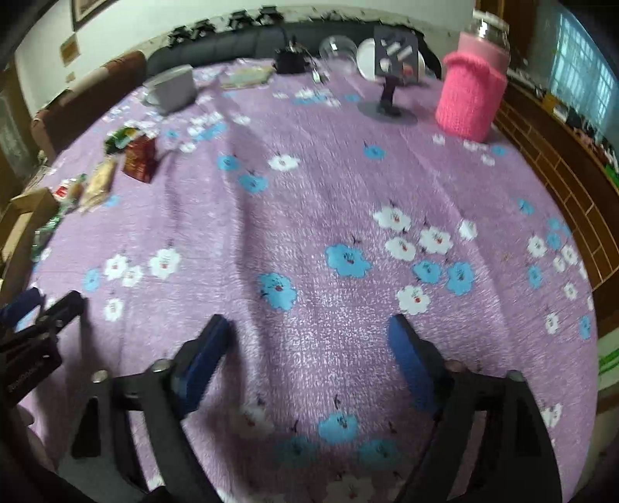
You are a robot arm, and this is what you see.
Input: What's the camera depth reading for the spot at 385,380?
Output: approximately 10 centimeters
Input: Can the camera see the snacks right now? Answer yes or no.
Output: yes
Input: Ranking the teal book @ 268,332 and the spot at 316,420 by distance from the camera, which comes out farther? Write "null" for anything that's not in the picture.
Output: null
Input: What's the straight distance from the spot at 452,363 over to the spot at 194,145?
Output: approximately 28 centimeters
